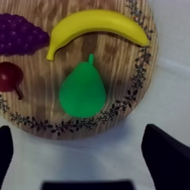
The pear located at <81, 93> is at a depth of 28.3 centimetres.
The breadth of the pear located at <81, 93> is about 6.9 centimetres.
